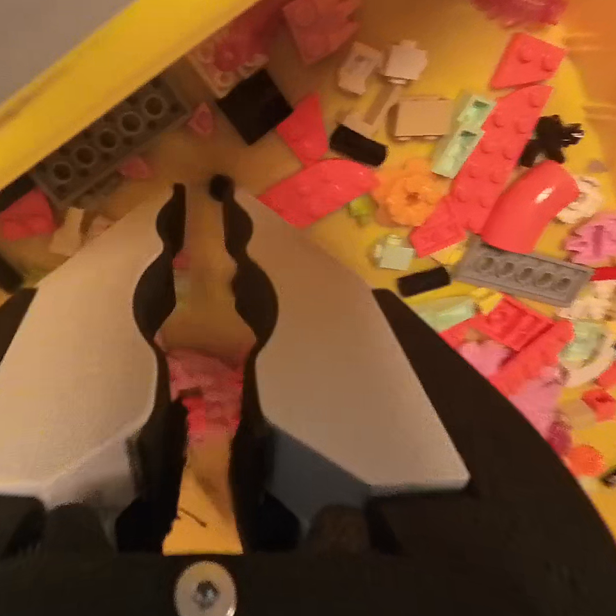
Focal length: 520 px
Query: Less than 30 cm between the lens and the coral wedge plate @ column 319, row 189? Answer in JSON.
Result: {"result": true}
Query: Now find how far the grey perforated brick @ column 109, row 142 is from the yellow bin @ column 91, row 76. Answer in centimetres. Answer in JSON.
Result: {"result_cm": 10.3}
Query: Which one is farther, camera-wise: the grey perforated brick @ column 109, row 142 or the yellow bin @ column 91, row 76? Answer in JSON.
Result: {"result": "grey perforated brick"}
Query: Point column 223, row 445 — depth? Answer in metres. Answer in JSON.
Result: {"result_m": 0.206}
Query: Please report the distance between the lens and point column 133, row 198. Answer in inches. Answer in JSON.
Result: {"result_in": 5.6}
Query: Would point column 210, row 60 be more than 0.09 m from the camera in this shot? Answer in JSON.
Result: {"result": true}
